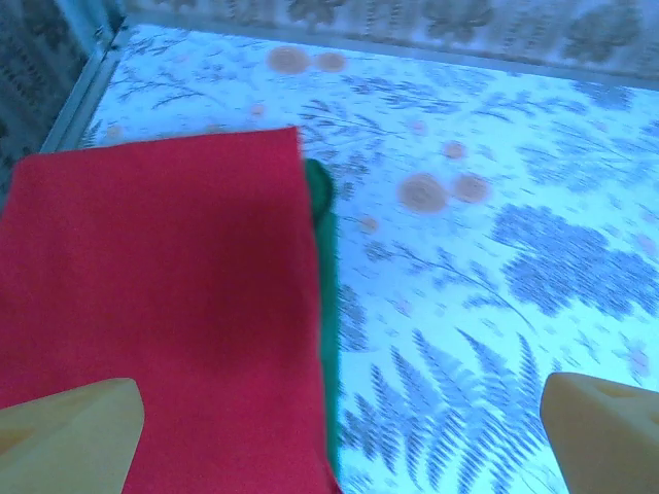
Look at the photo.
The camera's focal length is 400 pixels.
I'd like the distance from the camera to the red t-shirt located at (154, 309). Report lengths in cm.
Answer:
Roughly 20.7 centimetres.
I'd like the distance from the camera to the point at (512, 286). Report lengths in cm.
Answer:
Roughly 28.8 centimetres.
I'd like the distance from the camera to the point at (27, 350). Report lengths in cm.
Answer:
Roughly 19.5 centimetres.
